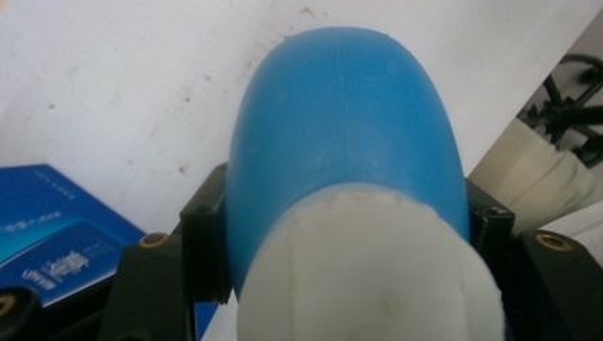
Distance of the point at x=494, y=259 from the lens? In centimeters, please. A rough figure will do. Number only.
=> 9
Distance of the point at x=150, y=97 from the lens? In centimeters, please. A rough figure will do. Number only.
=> 33
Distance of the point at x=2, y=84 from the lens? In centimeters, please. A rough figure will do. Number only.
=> 33
